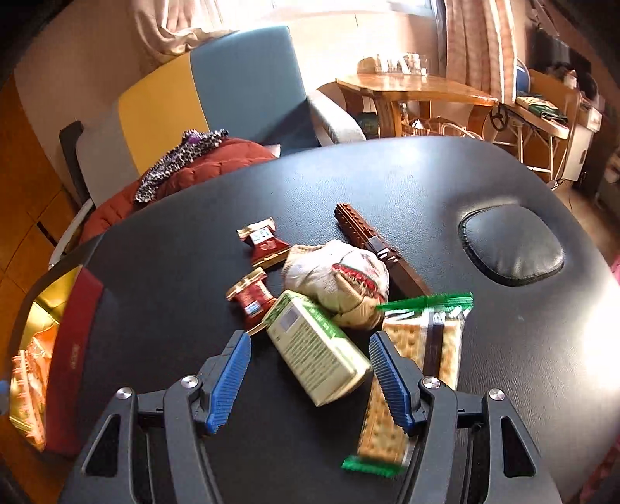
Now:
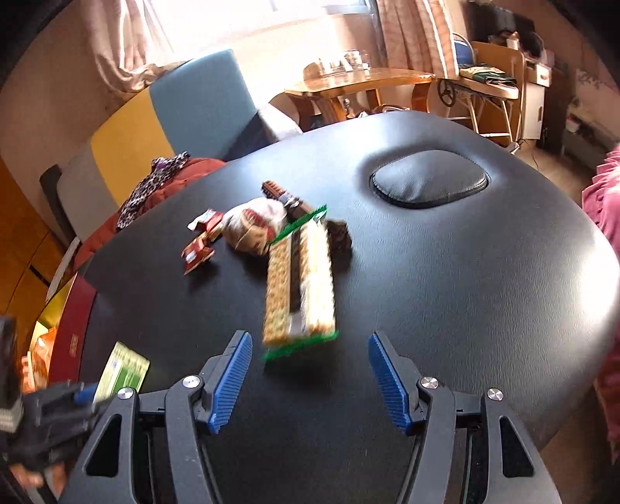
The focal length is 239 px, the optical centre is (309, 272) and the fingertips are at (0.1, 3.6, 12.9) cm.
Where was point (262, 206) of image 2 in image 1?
[362, 262]
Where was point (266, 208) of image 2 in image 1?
[368, 266]
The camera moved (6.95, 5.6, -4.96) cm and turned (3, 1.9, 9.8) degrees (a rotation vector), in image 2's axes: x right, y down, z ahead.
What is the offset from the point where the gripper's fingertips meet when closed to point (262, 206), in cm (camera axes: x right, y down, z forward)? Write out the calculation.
Same point in image 1: (362, 262)
Lens distortion: small
Corrected for the turn = (362, 262) rotated by (-3, -1.9, -9.8) degrees = (352, 266)
Shift in x = 352 - 262 = 90 px
Pixels from centre = 352 - 309 = 43 px
Depth = (focal length · move right - pixels from centre · move ahead) / shift = (239 · 6.95 - 43 · (-4.96)) / 90 = (1661.05 - (-213.28)) / 90 = 1874.33 / 90 = 20.8 cm
Right of the camera ≈ -4.2 cm
Down from the camera ≈ -5.9 cm
Offset = (right, down, depth) - fingertips = (-4.2, -5.9, 20.8) - (0.1, 3.6, 12.9) = (-4.3, -9.5, 7.9) cm
If I closed now, would that point be between the fingertips? no
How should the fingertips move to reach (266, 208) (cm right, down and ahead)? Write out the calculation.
Same point in image 1: (368, 266)
Lens distortion: small
Corrected for the turn = (368, 266) rotated by (-3, -1.9, -9.8) degrees = (359, 269)
Shift in x = 359 - 266 = 93 px
Pixels from centre = 359 - 309 = 50 px
Depth = (focal length · move right - pixels from centre · move ahead) / shift = (239 · 6.95 - 50 · (-4.96)) / 93 = (1661.05 - (-248)) / 93 = 1909.05 / 93 = 20.5 cm
Right of the camera ≈ -3.8 cm
Down from the camera ≈ -5.6 cm
Offset = (right, down, depth) - fingertips = (-3.8, -5.6, 20.5) - (0.1, 3.6, 12.9) = (-3.9, -9.2, 7.6) cm
If I closed now, would that point be between the fingertips? no
